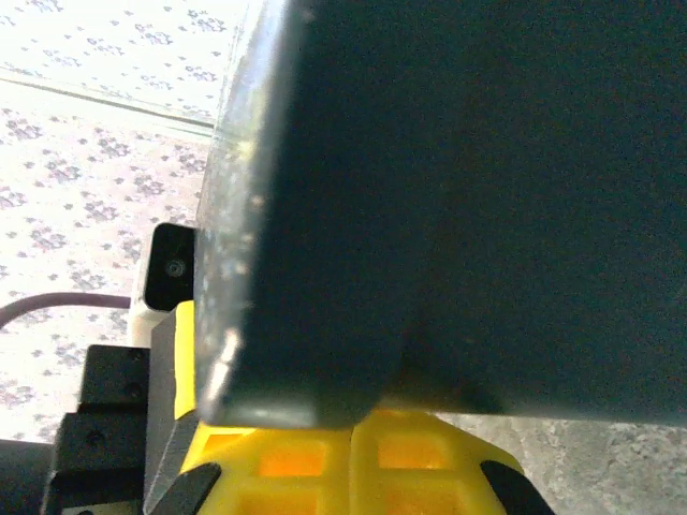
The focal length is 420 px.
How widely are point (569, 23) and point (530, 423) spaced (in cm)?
8.9

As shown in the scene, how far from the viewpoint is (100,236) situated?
0.667 metres

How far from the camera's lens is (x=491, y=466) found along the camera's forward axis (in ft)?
0.204

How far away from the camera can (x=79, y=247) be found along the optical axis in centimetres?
65.4

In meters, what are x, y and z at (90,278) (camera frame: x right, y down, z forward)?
(-0.399, 0.034, 0.651)

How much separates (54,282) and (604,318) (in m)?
0.749

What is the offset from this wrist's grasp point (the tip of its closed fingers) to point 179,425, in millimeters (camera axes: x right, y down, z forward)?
(-41, 5, 6)

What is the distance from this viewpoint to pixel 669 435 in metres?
0.073

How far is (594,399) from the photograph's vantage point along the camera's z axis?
6.3 cm

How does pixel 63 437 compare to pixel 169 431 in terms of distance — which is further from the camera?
pixel 63 437

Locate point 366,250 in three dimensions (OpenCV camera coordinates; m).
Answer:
(0.003, -0.001, 0.052)

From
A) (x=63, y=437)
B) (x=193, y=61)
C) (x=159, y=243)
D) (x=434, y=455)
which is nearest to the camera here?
(x=434, y=455)

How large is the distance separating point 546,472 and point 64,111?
2.691ft

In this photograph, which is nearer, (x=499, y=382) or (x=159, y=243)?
(x=499, y=382)

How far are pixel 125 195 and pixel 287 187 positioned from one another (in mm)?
743

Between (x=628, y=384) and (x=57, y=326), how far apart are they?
740mm

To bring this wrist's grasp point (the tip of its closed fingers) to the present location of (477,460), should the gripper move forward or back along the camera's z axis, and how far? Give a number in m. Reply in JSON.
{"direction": "back", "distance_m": 0.030}

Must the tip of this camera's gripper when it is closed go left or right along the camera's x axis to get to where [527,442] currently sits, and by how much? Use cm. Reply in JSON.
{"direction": "right", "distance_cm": 4.3}

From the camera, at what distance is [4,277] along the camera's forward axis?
610 millimetres

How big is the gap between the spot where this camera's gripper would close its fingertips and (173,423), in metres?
0.044

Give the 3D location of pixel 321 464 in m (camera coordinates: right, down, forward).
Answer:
(-0.004, 0.033, 0.065)

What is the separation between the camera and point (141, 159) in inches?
28.02

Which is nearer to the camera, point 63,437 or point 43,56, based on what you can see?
point 63,437

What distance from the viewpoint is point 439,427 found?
0.243 feet

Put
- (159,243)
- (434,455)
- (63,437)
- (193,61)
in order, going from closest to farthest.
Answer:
(434,455) < (63,437) < (159,243) < (193,61)

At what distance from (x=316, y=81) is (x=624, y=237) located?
4.5 centimetres

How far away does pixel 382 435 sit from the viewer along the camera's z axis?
0.238ft
